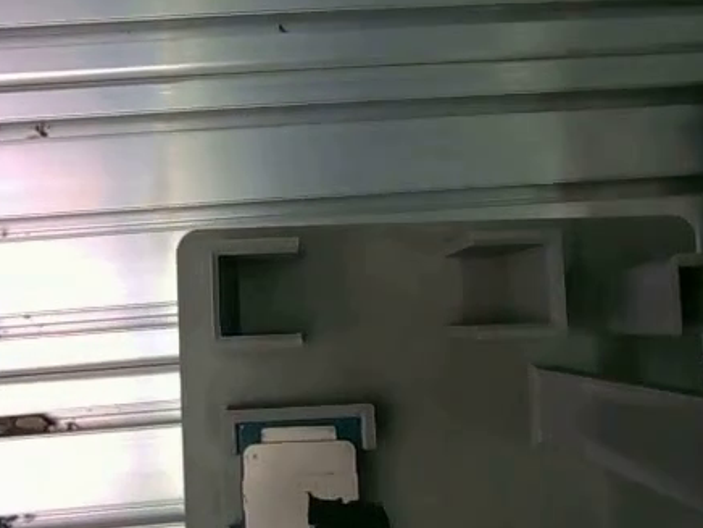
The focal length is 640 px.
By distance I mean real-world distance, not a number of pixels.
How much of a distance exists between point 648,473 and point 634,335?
0.315 ft

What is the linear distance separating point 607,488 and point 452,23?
20.6 cm

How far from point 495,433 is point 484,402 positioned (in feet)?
0.04

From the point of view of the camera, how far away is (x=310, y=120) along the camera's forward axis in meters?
0.27

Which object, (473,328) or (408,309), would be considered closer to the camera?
(473,328)

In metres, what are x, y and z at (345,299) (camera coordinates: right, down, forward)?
(-0.003, 0.014, 0.259)

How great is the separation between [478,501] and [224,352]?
0.12m

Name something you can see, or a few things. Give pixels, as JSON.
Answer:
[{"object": "cpu", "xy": [297, 499]}]

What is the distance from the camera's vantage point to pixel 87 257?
25.3 cm

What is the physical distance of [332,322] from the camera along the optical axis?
0.26 m

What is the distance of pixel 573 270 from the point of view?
10.71 inches

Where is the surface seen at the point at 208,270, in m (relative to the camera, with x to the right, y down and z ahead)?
(-0.049, 0.002, 0.216)

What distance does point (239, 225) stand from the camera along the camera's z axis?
26.3 cm

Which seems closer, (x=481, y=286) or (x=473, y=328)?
(x=473, y=328)

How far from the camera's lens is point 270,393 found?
0.25 meters

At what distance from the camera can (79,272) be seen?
0.827ft

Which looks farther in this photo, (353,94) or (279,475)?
(353,94)

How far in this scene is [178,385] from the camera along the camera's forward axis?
0.25m
